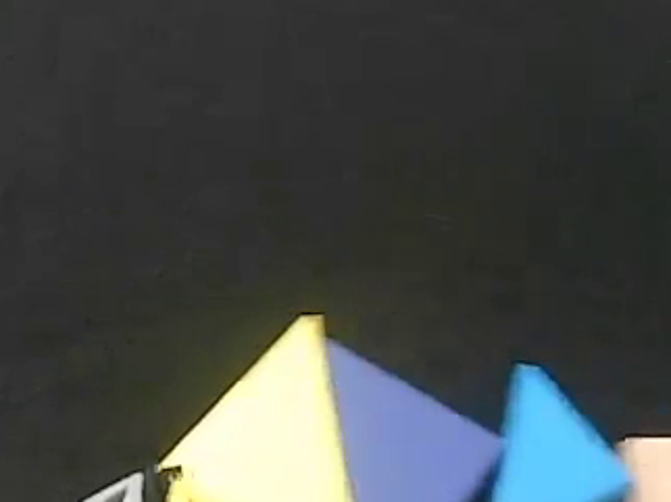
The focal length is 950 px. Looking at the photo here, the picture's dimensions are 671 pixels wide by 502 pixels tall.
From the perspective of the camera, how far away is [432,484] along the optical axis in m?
0.189

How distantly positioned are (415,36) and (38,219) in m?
0.125

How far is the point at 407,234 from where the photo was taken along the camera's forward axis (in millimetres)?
243

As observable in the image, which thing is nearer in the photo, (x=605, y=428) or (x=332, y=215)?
(x=605, y=428)

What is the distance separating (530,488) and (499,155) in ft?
0.330

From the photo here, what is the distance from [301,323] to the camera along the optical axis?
0.717ft

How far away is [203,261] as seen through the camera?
0.236 metres

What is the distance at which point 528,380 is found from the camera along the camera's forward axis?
208 millimetres

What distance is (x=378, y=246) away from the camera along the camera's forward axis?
24.0 centimetres

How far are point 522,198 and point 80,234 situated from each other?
0.113m

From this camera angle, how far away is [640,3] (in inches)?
11.88

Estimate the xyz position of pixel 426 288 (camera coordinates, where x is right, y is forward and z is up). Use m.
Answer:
(0.021, 0.231, -0.009)

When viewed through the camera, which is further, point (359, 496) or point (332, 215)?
point (332, 215)

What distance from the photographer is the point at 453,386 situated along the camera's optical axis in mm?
214

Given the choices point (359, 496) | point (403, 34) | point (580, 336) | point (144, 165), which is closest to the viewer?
point (359, 496)

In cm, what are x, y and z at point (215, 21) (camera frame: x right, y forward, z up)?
(-3.7, 29.7, 7.0)

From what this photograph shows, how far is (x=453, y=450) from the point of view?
0.635 ft

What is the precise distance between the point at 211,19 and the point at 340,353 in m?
0.137

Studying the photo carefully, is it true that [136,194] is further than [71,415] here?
Yes

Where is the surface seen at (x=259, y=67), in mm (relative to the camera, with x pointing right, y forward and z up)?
(-22, 283, 54)

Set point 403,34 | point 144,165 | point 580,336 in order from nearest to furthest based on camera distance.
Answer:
point 580,336
point 144,165
point 403,34

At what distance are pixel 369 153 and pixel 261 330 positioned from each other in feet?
0.213

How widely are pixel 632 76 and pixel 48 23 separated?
0.172 m
